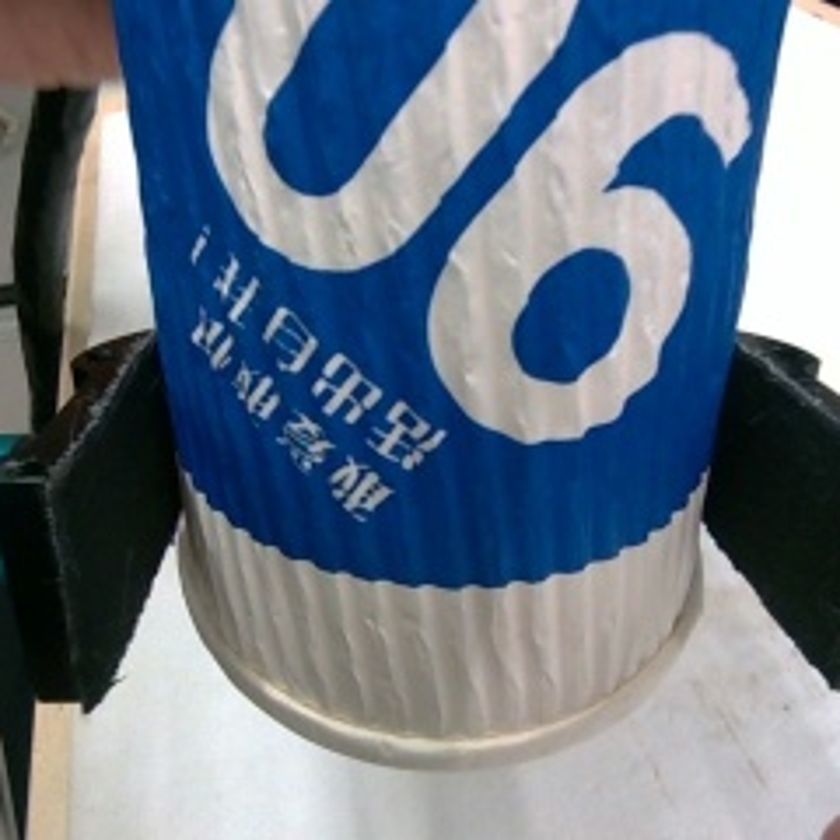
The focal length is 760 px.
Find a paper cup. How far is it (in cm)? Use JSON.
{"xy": [449, 176], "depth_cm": 6.2}
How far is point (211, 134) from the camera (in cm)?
6.6
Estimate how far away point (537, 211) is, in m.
0.064
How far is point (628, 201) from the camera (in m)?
0.065
